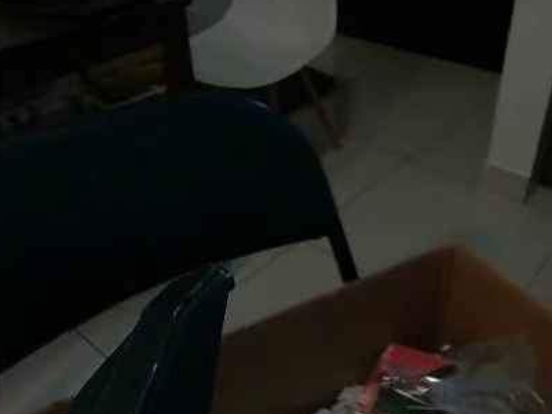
The camera is separated from pixel (59, 15) by 92 cm.
Seen from the camera, pixel (205, 363) lies at a depth of 9 cm.
The camera sees pixel (372, 348) at a depth of 60 cm.
A string stretched from pixel (205, 363) to pixel (59, 15) would measure 95 cm.
